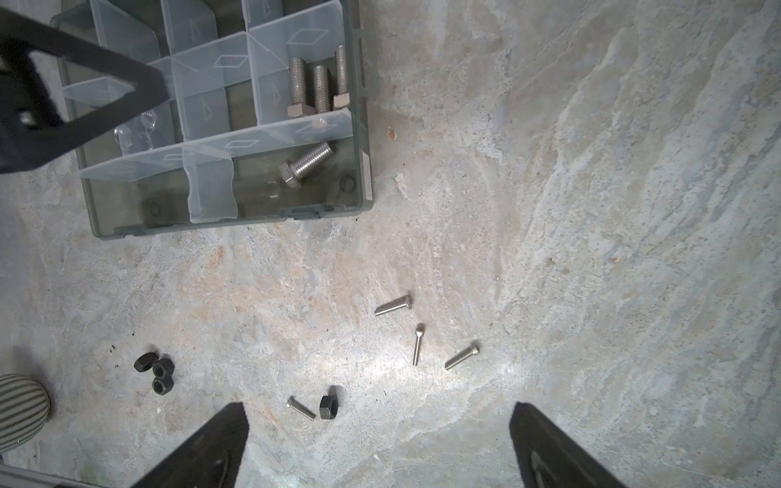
If this camera image were flipped horizontally once, which side of the black nut at pixel <147, 360> would the thick screw at pixel <297, 170> be on: right or left?
a) right
b) left
-> b) left
When the thin screw at pixel <470, 351> is spotted after the black nut at pixel <147, 360> during a straight side-to-side glance across the photo, toward which side, right or left, is the glance moving?
a) left
b) right
-> b) right
If each object's y is its pixel distance from the top edge of the image, which is nearer zero, the thin screw at pixel <470, 351> or the thick screw at pixel <297, 170>?
a) the thin screw
b) the thick screw
-> b) the thick screw
Is the thick screw at pixel <297, 170>'s pixel column index in the image higher than the thin screw at pixel <470, 351>'s?
a) yes
b) no
-> b) no
